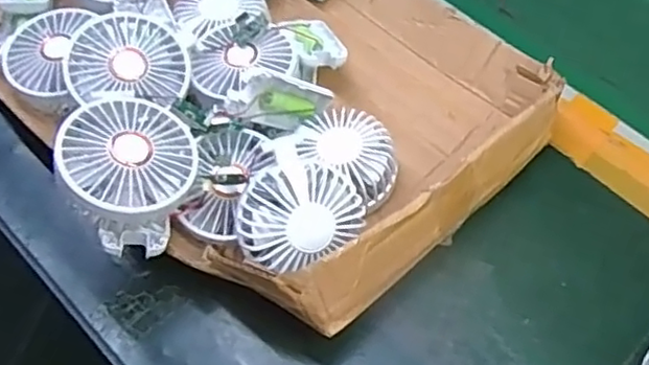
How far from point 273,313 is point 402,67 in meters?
0.26

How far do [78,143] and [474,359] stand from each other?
0.31 m

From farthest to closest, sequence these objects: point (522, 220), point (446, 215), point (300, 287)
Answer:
point (522, 220) → point (446, 215) → point (300, 287)

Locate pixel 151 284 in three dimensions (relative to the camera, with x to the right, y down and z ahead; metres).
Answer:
(-0.127, 0.075, 0.508)

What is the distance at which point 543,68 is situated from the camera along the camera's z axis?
0.54 m

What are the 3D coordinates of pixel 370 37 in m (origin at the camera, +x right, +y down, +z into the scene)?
(0.045, -0.139, 0.632)

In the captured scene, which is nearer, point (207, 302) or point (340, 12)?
point (207, 302)

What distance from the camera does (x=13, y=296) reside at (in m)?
1.22

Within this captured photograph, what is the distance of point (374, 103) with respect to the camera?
1.945 feet

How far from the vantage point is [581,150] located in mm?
565

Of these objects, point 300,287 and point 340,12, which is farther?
point 340,12

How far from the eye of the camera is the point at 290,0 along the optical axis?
0.67 metres

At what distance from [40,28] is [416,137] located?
1.070ft

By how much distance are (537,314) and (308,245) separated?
0.607 ft

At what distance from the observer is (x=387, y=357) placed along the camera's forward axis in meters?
0.48

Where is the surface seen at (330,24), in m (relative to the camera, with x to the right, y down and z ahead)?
(0.007, -0.154, 0.647)

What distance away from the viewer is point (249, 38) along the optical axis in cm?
54.7

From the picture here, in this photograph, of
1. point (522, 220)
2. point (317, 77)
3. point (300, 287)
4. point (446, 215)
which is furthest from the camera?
point (317, 77)

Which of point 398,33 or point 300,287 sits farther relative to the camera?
point 398,33

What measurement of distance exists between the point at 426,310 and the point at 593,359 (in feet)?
0.41

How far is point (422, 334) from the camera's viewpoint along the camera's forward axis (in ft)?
1.59

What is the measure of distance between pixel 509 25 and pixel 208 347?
0.41 m

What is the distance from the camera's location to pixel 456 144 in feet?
1.84
